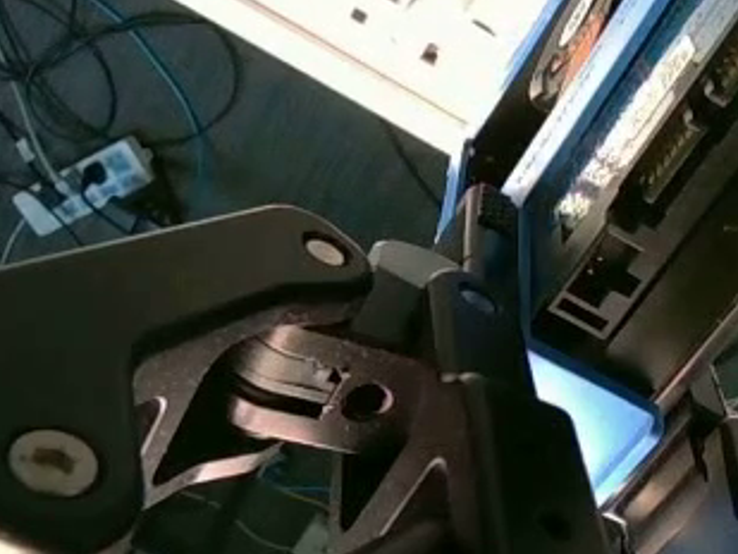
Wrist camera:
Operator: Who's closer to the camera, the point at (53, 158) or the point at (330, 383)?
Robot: the point at (330, 383)
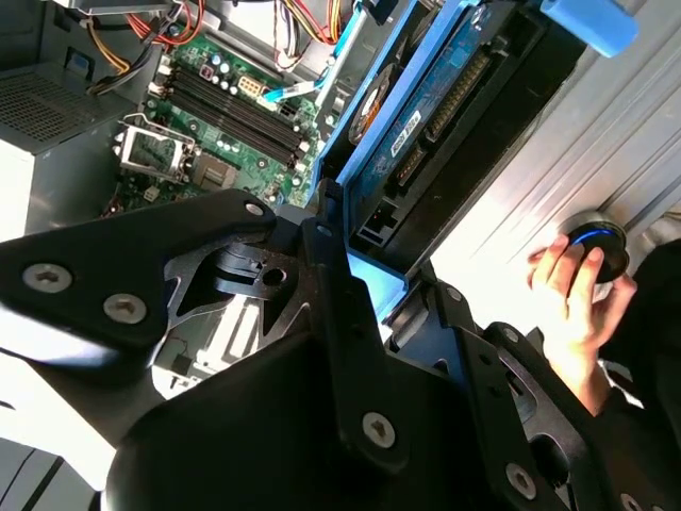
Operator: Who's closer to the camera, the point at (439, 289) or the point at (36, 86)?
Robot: the point at (439, 289)
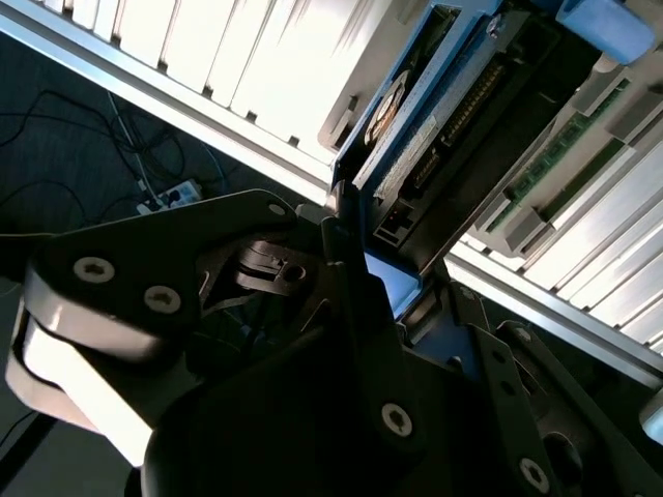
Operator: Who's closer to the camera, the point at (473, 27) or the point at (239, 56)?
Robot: the point at (473, 27)
